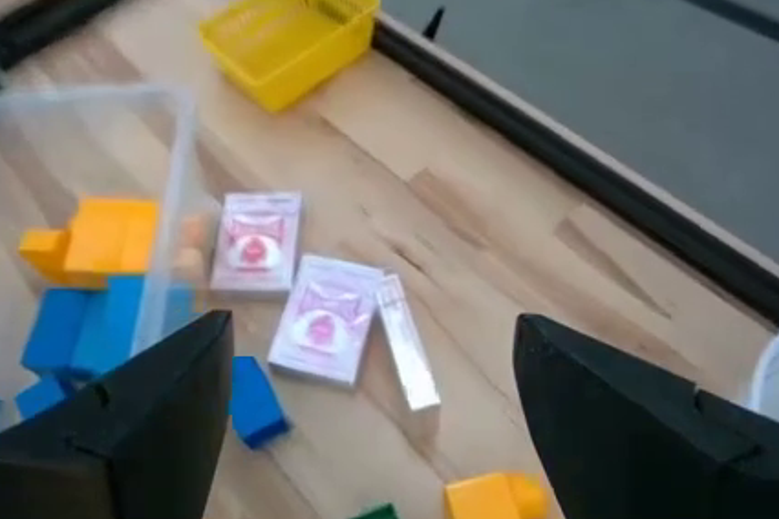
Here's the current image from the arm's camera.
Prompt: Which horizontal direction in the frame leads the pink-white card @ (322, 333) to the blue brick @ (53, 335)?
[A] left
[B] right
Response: A

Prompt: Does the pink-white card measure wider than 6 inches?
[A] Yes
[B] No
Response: B

